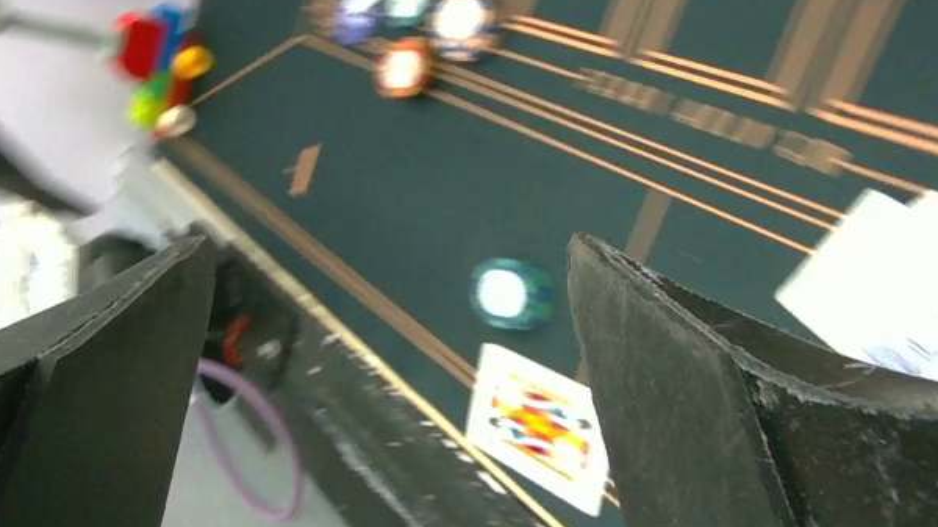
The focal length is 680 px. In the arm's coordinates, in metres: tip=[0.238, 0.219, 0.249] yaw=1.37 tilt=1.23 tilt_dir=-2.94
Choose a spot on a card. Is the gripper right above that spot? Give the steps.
Card: pixel (533, 429)
Going straight down, the gripper lands at: (766, 308)
Offset right in the picture ≈ -0.133 m
Offset up in the picture ≈ -0.065 m
Picture right, in the arm's axes = (cos(yaw), sin(yaw)) = (cos(1.37), sin(1.37)) = (0.199, 0.980)
Picture up, in the arm's axes = (-sin(yaw), cos(yaw)) = (-0.980, 0.199)
Move = offset right × picture right + offset up × picture up = -0.133 × (0.199, 0.980) + (-0.065) × (-0.980, 0.199) = (0.037, -0.143) m
New position = tip + move = (0.238, 0.219) + (0.037, -0.143) = (0.275, 0.076) m
Length of the move = √(0.037² + (-0.143)²) = 0.148 m
Lined up (within 0.02 m)? 0.148 ≥ 0.02, so no
